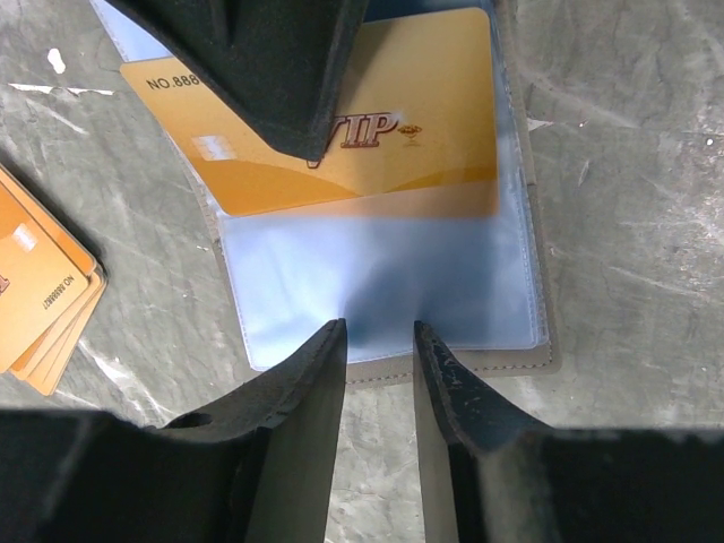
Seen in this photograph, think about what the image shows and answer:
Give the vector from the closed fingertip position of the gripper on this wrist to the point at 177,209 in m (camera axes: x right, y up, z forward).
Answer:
(-0.067, 0.039, 0.020)

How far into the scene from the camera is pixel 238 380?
0.192 meters

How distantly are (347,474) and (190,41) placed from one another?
0.524 feet

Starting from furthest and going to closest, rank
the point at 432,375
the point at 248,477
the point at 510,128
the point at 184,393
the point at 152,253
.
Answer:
the point at 184,393 → the point at 152,253 → the point at 510,128 → the point at 432,375 → the point at 248,477

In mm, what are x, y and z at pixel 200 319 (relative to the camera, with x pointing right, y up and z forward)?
(-59, -18, 186)

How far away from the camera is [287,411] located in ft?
0.262

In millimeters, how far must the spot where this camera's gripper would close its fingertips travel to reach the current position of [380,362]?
17

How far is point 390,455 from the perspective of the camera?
0.181 m

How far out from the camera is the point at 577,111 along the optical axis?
11.6 cm

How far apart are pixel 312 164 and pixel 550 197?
0.207ft

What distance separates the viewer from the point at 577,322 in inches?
5.40

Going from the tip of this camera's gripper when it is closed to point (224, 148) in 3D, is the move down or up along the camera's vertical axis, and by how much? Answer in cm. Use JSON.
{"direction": "up", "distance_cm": 5.0}

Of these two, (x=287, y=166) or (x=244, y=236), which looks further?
(x=244, y=236)

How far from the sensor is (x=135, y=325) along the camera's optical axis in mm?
199

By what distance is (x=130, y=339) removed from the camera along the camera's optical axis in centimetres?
20.3

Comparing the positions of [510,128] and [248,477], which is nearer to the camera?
[248,477]

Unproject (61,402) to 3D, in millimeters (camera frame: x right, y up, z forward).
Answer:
(-138, -61, 235)

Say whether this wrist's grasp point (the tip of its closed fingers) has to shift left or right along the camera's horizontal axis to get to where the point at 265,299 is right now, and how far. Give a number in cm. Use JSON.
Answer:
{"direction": "left", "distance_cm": 3.7}

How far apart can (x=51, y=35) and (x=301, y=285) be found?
0.110 m

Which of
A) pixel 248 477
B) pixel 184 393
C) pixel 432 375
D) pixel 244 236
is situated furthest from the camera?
pixel 184 393

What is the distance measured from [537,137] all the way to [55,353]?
0.213 meters

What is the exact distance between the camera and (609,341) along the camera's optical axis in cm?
13.6

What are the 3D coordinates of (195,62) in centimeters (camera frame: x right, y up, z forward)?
(-3.3, 4.2, 10.1)

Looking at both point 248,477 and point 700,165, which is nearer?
point 248,477

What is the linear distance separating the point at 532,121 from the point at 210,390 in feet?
0.510

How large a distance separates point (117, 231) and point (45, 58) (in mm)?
58

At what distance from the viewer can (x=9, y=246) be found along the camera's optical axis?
0.193 meters
